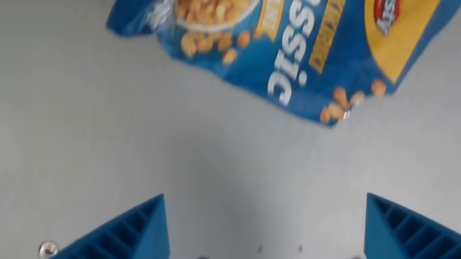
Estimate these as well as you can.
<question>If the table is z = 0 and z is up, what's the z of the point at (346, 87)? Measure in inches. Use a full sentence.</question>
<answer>The point at (346, 87) is 1.2 inches above the table.</answer>
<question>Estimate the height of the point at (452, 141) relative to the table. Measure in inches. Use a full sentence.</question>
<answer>Relative to the table, the height of the point at (452, 141) is 0.0 inches.</answer>
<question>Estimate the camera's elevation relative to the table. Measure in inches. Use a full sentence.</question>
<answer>The lens's height over the table is 15.7 inches.</answer>
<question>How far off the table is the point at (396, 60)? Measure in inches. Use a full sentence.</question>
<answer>Relative to the table, the height of the point at (396, 60) is 1.4 inches.</answer>
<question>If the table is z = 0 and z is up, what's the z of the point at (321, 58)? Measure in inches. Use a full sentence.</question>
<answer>Relative to the table, the height of the point at (321, 58) is 0.9 inches.</answer>
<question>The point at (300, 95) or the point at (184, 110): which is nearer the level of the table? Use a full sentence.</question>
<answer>Of the point at (300, 95) and the point at (184, 110), the point at (184, 110) is lower.</answer>
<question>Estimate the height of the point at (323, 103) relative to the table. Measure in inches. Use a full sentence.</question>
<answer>Measured up from the table, the point at (323, 103) is at 1.1 inches.</answer>
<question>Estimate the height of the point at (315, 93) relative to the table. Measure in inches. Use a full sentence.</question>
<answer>Measured up from the table, the point at (315, 93) is at 1.0 inches.</answer>
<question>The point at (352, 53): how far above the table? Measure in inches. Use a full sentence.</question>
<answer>Measured up from the table, the point at (352, 53) is at 1.1 inches.</answer>
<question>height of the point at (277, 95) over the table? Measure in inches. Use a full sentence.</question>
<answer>The point at (277, 95) is 0.8 inches above the table.</answer>
